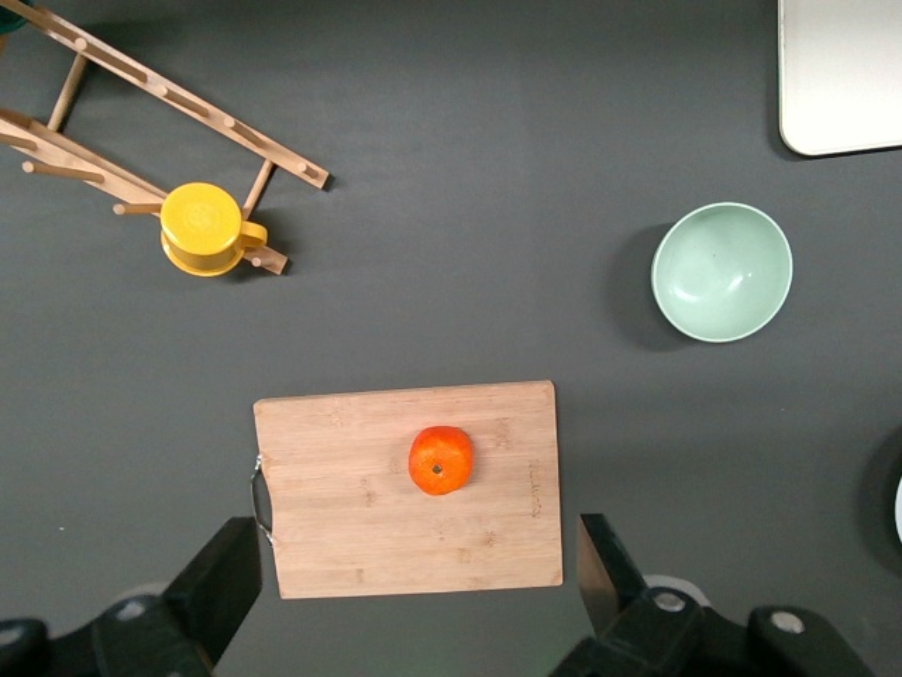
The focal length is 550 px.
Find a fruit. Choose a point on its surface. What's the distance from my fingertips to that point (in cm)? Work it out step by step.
Where the fingertips would meet: pixel (420, 551), depth ≈ 16.4 cm
Fruit: pixel (441, 460), depth ≈ 54.4 cm
Forward = object depth - fingertip depth = 54.4 - 16.4 = 38.0 cm
Right of the fingertips ≈ -0.3 cm
Down from the fingertips ≈ 5.3 cm
Distance = sqrt(forward^2 + right^2 + down^2) = sqrt(38.0^2 + (-0.3)^2 + 5.3^2) = 38.4 cm
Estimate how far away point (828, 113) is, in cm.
54.5
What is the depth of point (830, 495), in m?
0.611
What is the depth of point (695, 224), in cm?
54.9
